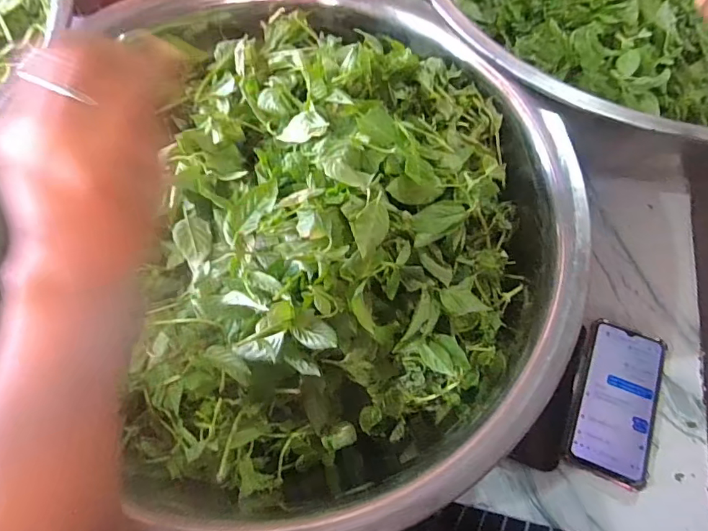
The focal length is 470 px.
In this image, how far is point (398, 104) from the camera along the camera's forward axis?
46.7cm

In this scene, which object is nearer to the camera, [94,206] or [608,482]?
[94,206]

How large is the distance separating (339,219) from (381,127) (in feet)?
0.324

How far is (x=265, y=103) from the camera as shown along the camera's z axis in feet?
1.438

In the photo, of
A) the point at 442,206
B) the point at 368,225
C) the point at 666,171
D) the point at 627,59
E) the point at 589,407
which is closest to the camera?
the point at 368,225

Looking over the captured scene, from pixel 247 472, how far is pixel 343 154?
0.280 meters

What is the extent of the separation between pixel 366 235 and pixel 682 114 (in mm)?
489

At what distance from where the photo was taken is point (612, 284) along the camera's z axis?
574 millimetres

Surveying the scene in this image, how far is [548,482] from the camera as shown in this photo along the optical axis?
18.63 inches

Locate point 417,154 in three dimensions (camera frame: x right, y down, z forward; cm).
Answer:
(5.5, -9.7, 41.0)

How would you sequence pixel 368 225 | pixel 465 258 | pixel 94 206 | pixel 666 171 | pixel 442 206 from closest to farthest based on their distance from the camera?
pixel 94 206 < pixel 368 225 < pixel 442 206 < pixel 465 258 < pixel 666 171

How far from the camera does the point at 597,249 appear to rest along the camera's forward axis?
590 mm

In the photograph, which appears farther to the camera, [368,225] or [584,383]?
[584,383]

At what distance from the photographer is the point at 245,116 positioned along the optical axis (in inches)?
18.94

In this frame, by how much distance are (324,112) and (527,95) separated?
0.689 feet

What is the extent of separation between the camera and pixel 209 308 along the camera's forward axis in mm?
412

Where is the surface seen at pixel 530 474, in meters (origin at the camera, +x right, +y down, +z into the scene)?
(0.179, 0.212, 0.474)

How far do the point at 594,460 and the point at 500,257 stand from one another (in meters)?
0.231

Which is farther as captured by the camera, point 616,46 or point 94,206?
point 616,46

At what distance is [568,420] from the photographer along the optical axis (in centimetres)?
49.4

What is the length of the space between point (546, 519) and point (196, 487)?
332 millimetres

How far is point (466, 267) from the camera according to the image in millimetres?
445

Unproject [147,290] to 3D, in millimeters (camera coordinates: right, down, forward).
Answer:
(-184, 22, 424)
